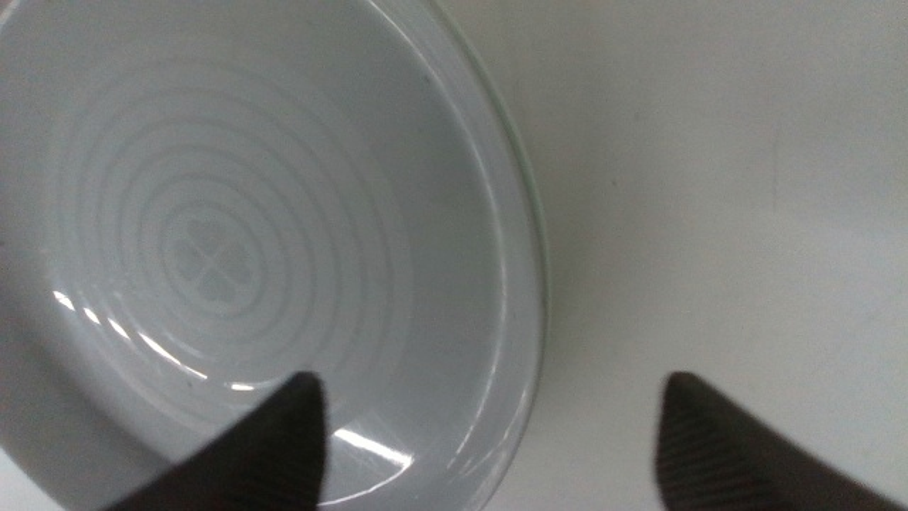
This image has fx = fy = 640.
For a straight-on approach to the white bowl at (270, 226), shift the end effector 5.5 centimetres to the left and 2.0 centimetres up.
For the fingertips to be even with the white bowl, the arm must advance 6.3 centimetres.
